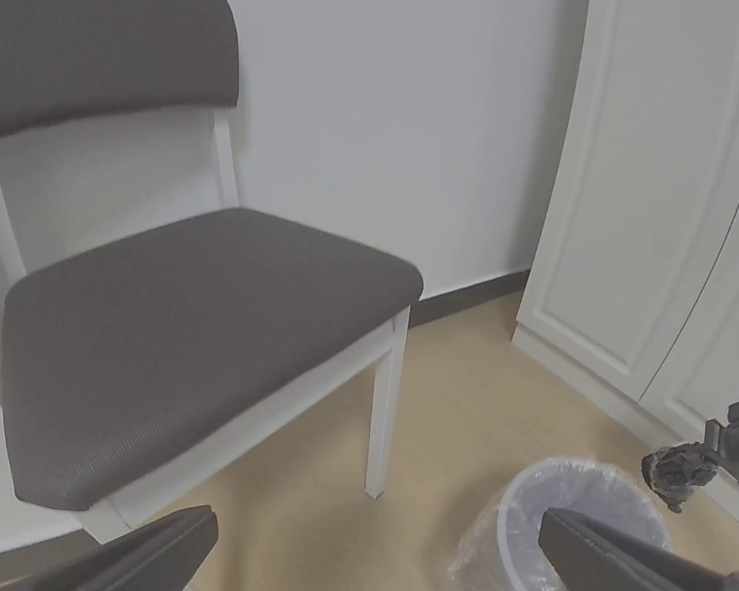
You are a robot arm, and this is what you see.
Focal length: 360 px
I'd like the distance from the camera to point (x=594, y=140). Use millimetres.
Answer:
Looks like 678 millimetres.
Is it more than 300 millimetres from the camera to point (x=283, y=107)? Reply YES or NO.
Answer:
YES.
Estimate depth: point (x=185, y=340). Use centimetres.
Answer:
It's 24.5 centimetres away.
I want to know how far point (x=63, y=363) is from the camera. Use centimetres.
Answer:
Maybe 21.0 centimetres.
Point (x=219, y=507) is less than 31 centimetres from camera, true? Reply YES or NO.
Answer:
NO.
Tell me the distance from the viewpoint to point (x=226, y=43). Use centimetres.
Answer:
45.2 centimetres or so.
